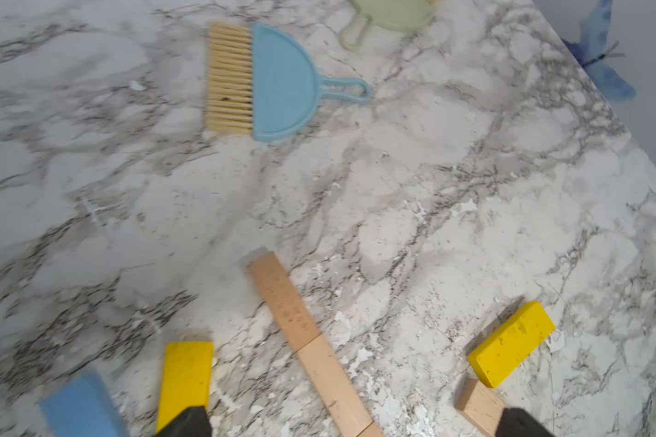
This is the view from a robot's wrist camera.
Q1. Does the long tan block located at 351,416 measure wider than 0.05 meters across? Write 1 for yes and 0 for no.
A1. 0

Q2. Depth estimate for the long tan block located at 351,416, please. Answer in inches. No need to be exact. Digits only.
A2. 9

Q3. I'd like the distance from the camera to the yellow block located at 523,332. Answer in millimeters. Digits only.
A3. 289

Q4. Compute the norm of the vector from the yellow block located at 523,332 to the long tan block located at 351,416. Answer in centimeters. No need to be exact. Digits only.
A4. 17

